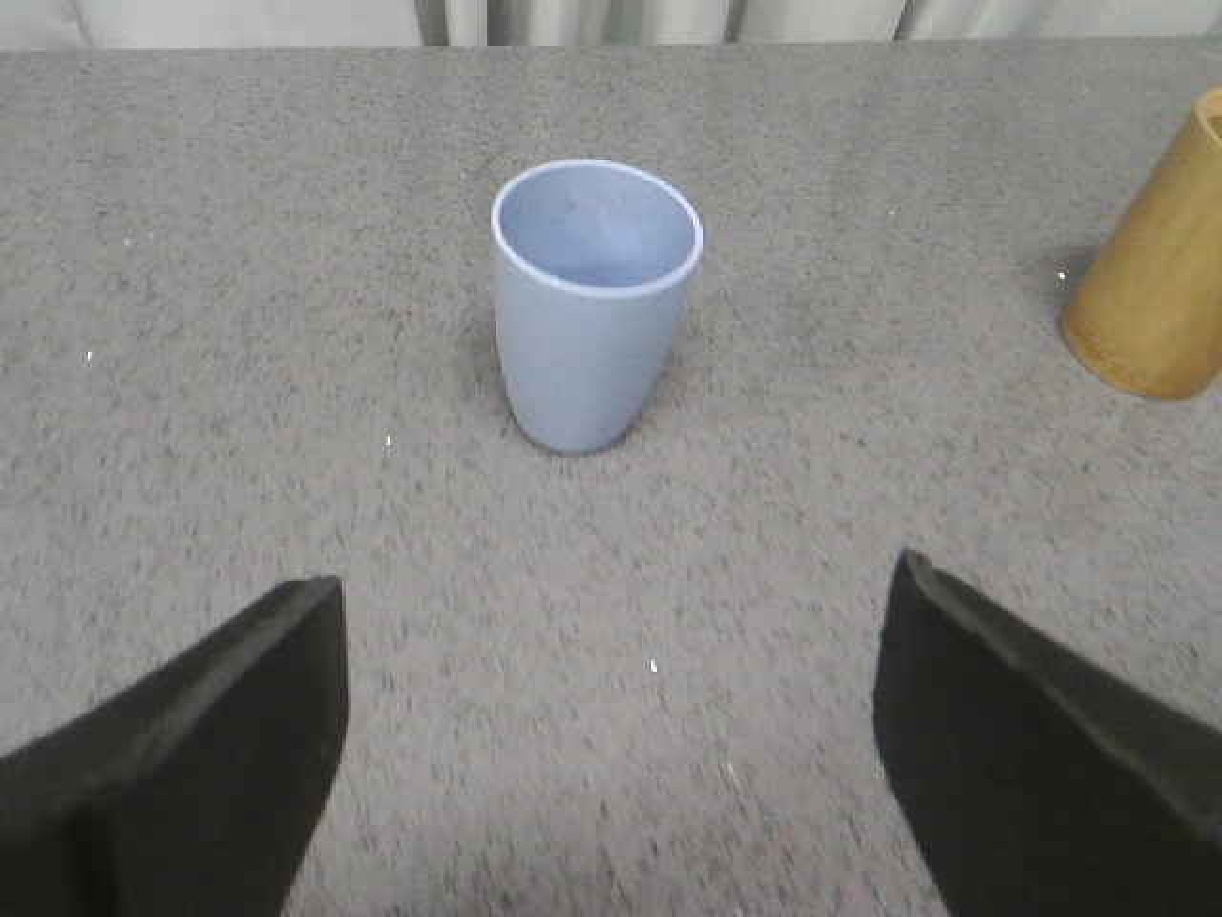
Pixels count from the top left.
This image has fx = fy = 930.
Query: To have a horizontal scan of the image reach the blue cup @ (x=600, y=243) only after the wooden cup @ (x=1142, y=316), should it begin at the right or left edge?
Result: right
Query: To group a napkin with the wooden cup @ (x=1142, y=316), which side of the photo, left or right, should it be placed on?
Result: right
